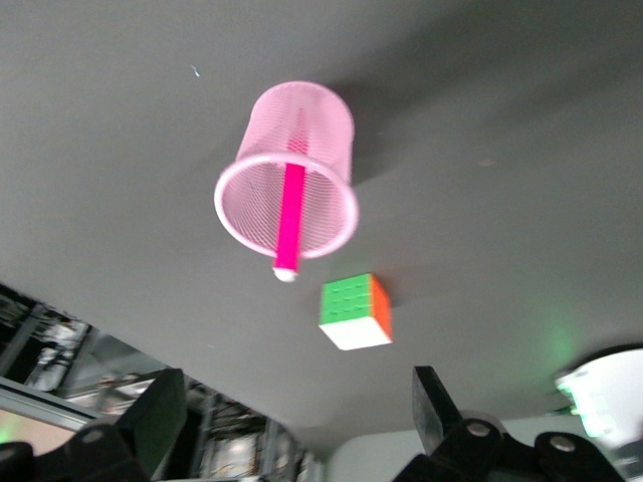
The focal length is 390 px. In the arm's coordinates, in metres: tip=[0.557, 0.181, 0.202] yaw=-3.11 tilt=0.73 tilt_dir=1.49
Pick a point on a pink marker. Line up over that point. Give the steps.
Pink marker: pixel (292, 215)
Going straight down, the gripper lands at: (333, 131)
Error right in the picture ≈ -0.021 m
Error up in the picture ≈ -0.012 m
Picture right, in the arm's axes = (cos(yaw), sin(yaw)) = (cos(-3.11), sin(-3.11)) = (-1.000, -0.032)
Picture up, in the arm's axes = (-sin(yaw), cos(yaw)) = (0.032, -1.000)
Move = error right × picture right + error up × picture up = -0.021 × (-1.000, -0.032) + (-0.012) × (0.032, -1.000) = (0.021, 0.013) m
Target = tip + move = (0.557, 0.181) + (0.021, 0.013) = (0.578, 0.194) m
Distance to move = √(0.021² + 0.013²) = 0.025 m
Lined up to begin with (within 0.02 m)? 0.025 ≥ 0.02, so no
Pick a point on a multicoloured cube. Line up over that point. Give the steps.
Multicoloured cube: pixel (354, 312)
Going straight down, the gripper lands at: (333, 131)
Error right in the picture ≈ 0.024 m
Error up in the picture ≈ -0.190 m
Picture right, in the arm's axes = (cos(yaw), sin(yaw)) = (cos(-3.11), sin(-3.11)) = (-1.000, -0.032)
Picture up, in the arm's axes = (-sin(yaw), cos(yaw)) = (0.032, -1.000)
Move = error right × picture right + error up × picture up = 0.024 × (-1.000, -0.032) + (-0.190) × (0.032, -1.000) = (-0.030, 0.189) m
Target = tip + move = (0.557, 0.181) + (-0.030, 0.189) = (0.527, 0.370) m
Distance to move = √((-0.030)² + 0.189²) = 0.191 m
Lined up to begin with (within 0.02 m)? 0.191 ≥ 0.02, so no
